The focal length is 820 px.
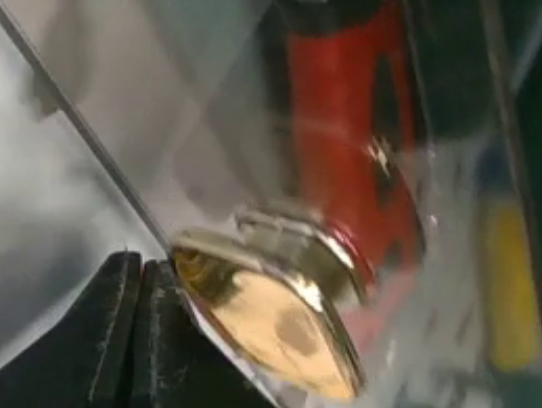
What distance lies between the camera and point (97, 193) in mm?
151

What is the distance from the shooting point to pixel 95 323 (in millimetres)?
107

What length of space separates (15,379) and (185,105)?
0.287 feet

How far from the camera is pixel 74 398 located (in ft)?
0.273

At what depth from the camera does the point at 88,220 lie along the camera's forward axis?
15.1 centimetres

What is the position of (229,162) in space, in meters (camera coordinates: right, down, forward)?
(-0.010, -0.009, 0.180)

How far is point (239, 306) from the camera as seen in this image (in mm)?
147

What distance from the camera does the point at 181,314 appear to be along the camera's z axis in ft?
0.365

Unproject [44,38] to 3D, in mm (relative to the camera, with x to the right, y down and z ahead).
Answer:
(-38, -28, 132)

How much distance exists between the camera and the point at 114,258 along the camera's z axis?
0.137 m

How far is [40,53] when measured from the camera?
0.132m

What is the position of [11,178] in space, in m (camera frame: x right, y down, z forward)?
(-0.043, -0.004, 0.133)

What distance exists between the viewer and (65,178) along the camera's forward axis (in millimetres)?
143
